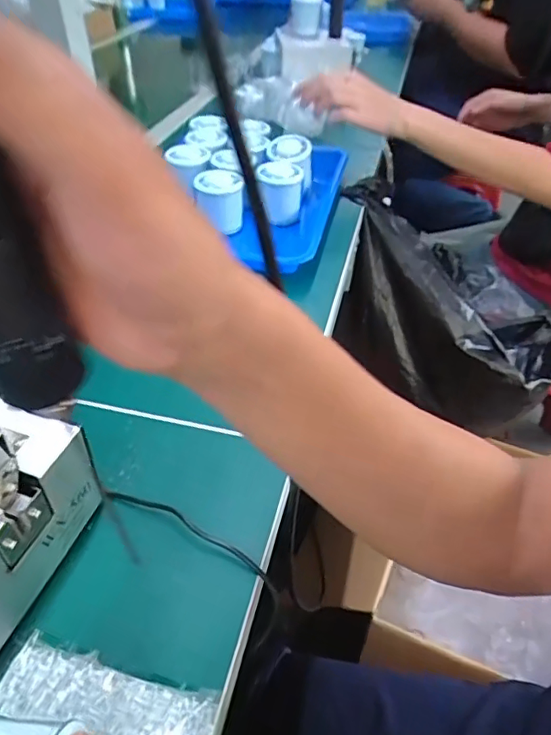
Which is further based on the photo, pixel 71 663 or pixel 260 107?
pixel 260 107

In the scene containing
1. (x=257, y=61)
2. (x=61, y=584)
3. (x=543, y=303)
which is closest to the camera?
(x=61, y=584)

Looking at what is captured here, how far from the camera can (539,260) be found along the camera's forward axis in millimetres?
943

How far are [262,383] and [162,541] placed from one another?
0.200 metres

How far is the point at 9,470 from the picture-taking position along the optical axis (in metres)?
0.281

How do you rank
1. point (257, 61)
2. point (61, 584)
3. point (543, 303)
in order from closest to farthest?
point (61, 584) < point (543, 303) < point (257, 61)

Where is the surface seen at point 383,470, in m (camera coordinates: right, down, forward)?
(0.050, 0.048, 0.250)

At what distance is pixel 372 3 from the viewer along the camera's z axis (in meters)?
1.725

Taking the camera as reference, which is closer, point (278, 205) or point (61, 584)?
point (61, 584)

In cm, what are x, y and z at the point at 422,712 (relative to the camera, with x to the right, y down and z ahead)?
(12.4, 29.3, 45.5)

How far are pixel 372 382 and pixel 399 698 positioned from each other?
363mm

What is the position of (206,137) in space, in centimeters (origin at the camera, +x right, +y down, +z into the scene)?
(-9.1, -30.1, 70.2)

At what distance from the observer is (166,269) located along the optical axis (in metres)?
0.157

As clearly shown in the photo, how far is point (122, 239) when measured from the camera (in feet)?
0.482

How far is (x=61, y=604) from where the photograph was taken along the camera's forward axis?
33.0cm

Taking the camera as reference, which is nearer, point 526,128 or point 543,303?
point 543,303

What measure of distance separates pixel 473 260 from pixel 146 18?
1530 mm

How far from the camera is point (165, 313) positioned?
0.555ft

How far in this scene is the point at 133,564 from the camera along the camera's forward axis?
352 millimetres

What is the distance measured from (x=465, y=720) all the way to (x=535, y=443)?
1.182 m

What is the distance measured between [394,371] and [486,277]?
32.2 cm

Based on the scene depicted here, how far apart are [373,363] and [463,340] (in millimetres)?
134

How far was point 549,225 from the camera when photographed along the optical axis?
2.839ft
